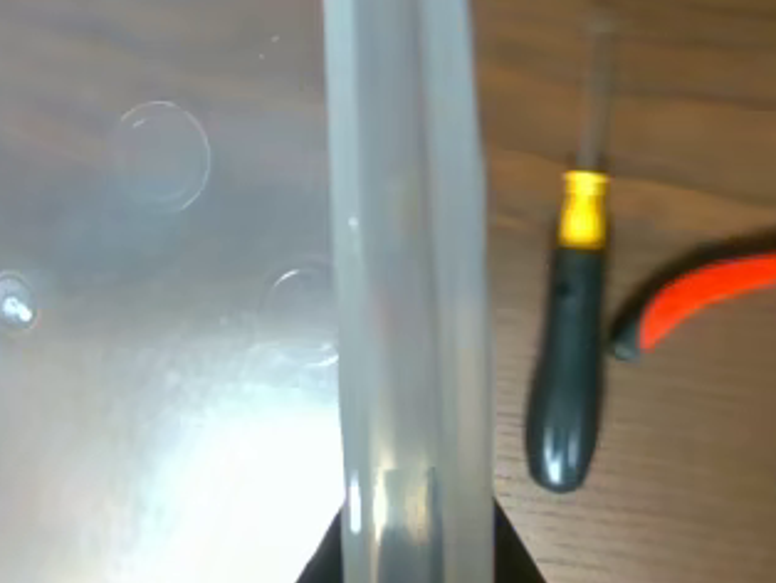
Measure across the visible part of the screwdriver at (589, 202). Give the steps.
Real span ≈ 14.7 cm
Endpoints: (554, 490), (612, 22)
Span in the image = √((612 - 554)² + (490 - 22)²) = 472 px
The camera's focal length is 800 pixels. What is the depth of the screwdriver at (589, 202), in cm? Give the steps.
Distance from the camera = focal length · real span / span in the image = 800 · 14.7 / 472 = 24.9 cm
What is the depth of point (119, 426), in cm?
27.7
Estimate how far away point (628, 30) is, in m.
0.249
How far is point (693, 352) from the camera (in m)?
0.256
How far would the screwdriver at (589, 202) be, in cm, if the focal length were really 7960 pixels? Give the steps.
Distance from the camera = focal length · real span / span in the image = 7960 · 14.7 / 472 = 247.9 cm
